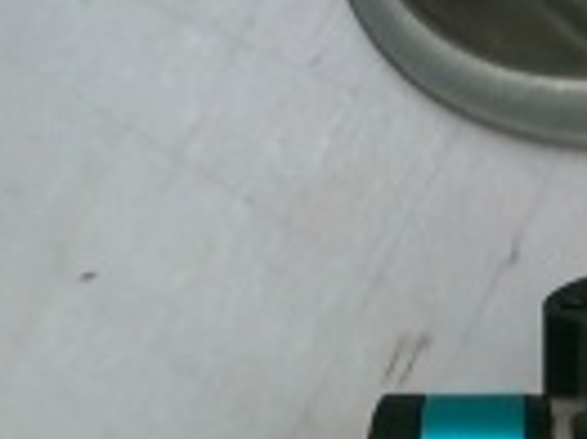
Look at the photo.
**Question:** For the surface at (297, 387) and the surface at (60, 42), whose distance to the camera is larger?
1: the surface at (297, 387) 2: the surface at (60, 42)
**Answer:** 2

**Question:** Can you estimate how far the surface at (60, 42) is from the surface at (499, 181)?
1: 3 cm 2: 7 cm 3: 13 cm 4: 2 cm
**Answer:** 3

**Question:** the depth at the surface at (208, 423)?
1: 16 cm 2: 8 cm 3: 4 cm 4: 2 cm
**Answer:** 1

